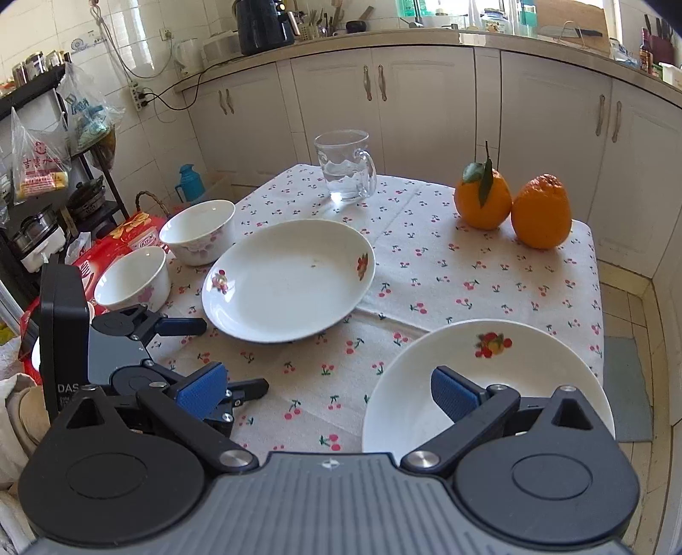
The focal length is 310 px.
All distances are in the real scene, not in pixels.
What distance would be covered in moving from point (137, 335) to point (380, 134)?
3.829ft

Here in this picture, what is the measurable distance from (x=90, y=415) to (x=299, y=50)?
1363 mm

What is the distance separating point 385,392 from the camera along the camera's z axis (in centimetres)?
20.4

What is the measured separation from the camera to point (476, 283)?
0.313 metres

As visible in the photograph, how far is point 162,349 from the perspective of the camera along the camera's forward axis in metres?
0.308

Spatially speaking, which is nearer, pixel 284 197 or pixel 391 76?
pixel 284 197

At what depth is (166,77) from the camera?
4.379 ft

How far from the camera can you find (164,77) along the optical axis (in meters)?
1.328

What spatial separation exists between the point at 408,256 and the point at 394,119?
0.933 m

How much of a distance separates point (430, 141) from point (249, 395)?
3.623ft

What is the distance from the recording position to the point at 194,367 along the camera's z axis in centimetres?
28.4

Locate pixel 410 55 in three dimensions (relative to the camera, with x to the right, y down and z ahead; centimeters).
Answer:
(27.2, -80.6, 83.9)

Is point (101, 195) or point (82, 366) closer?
point (82, 366)

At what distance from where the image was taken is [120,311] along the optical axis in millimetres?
254

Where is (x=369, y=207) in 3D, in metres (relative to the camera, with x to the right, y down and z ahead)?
(0.057, -0.124, 0.451)

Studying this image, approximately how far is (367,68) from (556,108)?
680 millimetres

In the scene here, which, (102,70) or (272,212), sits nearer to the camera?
(272,212)

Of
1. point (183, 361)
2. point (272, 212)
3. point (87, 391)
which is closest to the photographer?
point (87, 391)

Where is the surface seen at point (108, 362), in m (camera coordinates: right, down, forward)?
(-0.163, 0.051, 0.189)

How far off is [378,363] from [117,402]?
21.6cm

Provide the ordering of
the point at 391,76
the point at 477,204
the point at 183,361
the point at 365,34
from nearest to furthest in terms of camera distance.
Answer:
the point at 183,361
the point at 477,204
the point at 365,34
the point at 391,76

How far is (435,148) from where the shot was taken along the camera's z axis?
3.424ft

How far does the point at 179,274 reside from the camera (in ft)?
1.313
